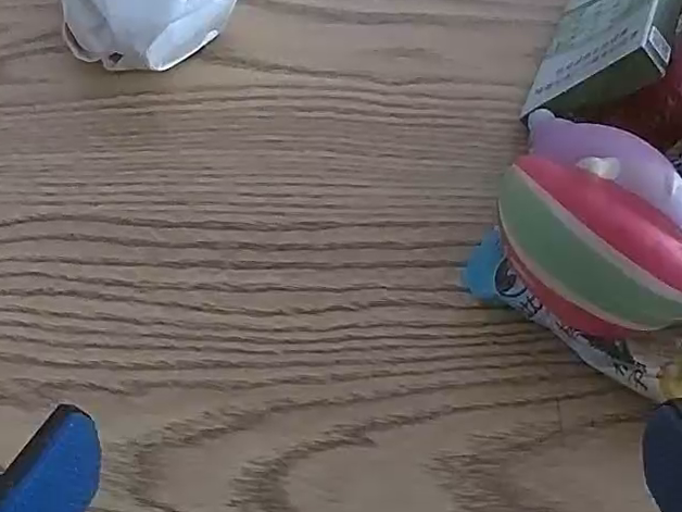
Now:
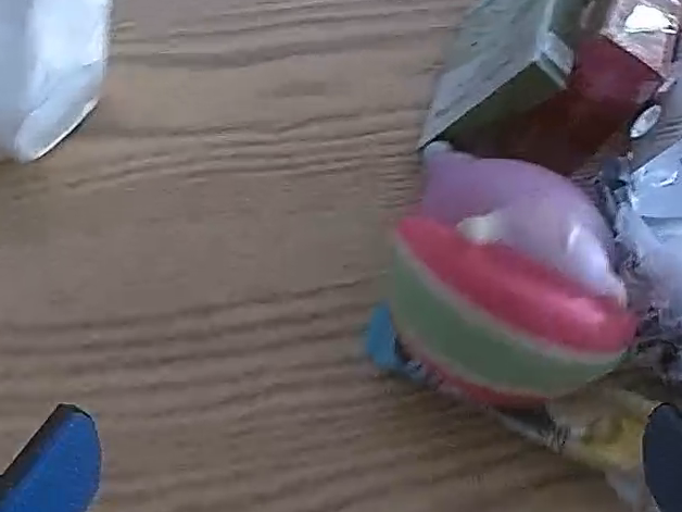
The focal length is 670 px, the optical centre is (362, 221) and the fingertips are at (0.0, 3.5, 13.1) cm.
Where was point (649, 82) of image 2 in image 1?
out of view
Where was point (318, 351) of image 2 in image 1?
[418, 277]
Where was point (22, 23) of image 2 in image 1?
out of view
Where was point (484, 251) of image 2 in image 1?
[602, 185]
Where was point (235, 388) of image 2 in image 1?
[337, 299]
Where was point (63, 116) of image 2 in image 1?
[192, 37]
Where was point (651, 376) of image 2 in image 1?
out of view
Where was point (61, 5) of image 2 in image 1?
out of view
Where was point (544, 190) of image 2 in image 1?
[645, 153]
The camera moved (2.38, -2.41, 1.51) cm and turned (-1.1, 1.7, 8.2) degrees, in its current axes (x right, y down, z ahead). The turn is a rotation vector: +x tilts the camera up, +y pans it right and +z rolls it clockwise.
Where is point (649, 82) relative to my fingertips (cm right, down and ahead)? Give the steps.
Match in image 1: out of view, so can't triangulate
Depth ≈ 16.9 cm
Right of the camera ≈ 7.9 cm
Down from the camera ≈ -3.8 cm
Offset = (right, down, depth) - fingertips = (7.9, -3.8, 16.9) - (0.0, 3.5, 13.1) = (7.9, -7.3, 3.8) cm
Between the fingers? no
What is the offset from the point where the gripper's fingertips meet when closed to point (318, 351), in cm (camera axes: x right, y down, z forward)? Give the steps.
Match in image 1: (418, 277)
Lens distortion: small
Without the rotation = (418, 277) rotated by (1.1, -1.7, -8.2) degrees = (404, 257)
Disparity in y = 257 - 351 = -94 px
Pixels from centre = 257 - 221 = 36 px
Depth = (focal length * move down - pixels from centre * move ahead) / disparity = (670 * (-2.41) - 36 * 1.51) / (-94) = (-1614.7 - 54.36) / (-94) = -1669.06 / (-94) = 17.8 cm
Right of the camera = (x - centre x) * depth / focal length = (318 - 362) * 17.8 / 670 = -1.2 cm
Down from the camera = (y - centre y) * depth / focal length = (351 - 221) * 17.8 / 670 = 3.5 cm
Offset = (right, down, depth) - fingertips = (-1.2, 3.5, 17.8) - (0.0, 3.5, 13.1) = (-1.2, 0.0, 4.7) cm
Between the fingers? no
